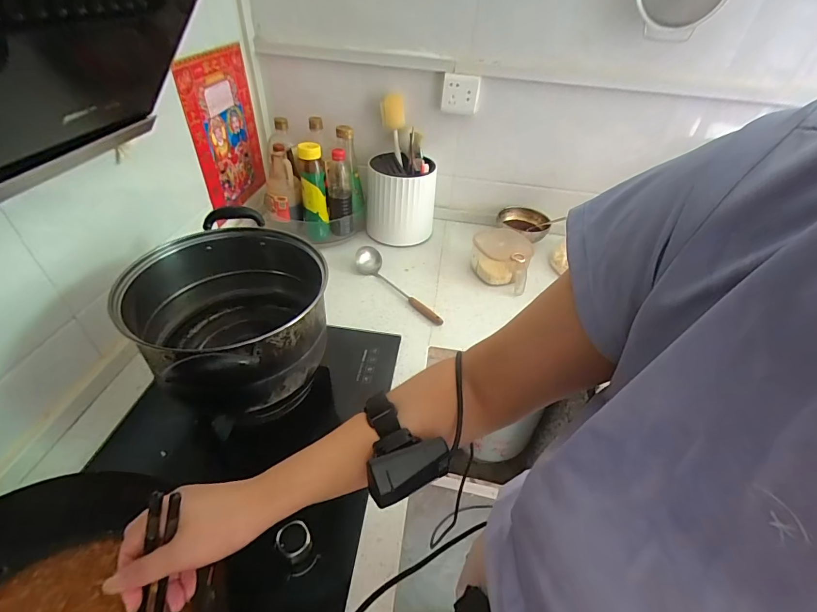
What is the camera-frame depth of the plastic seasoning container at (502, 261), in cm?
99.6
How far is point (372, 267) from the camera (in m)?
0.901
